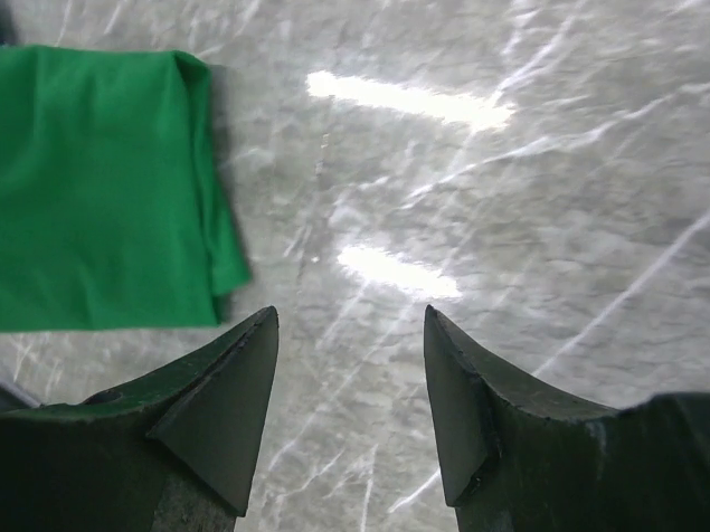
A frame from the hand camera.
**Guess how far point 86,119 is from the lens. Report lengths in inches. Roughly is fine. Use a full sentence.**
From the lens, point 86,119 is about 11 in away.

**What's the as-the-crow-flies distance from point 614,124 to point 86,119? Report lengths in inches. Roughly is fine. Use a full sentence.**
Measured in 3D, the distance from point 614,124 to point 86,119 is 12 in.

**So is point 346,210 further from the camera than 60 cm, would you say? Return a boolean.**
false

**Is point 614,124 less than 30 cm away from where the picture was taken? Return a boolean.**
true

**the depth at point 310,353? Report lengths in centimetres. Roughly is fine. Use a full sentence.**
Point 310,353 lies at roughly 29 cm from the camera.

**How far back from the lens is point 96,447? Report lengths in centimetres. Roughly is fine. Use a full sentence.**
From the viewpoint of this photo, point 96,447 is 5 cm away.

